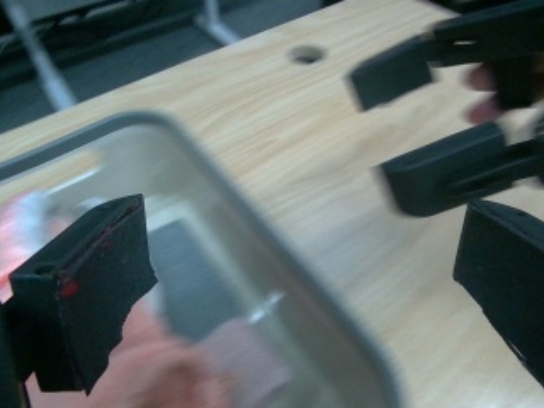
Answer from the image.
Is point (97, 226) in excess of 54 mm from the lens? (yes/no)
Yes.
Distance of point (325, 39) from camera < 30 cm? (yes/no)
No.
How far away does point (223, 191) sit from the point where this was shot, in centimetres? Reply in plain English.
In this image, the depth of point (223, 191) is roughly 24.1 cm.
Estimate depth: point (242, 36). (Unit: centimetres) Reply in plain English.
From where the picture was taken, point (242, 36) is about 166.9 cm away.
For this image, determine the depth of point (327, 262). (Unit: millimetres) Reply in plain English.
Point (327, 262) sits 293 mm from the camera.
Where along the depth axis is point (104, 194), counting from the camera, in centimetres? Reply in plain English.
From the lens, point (104, 194) is about 29.7 cm away.
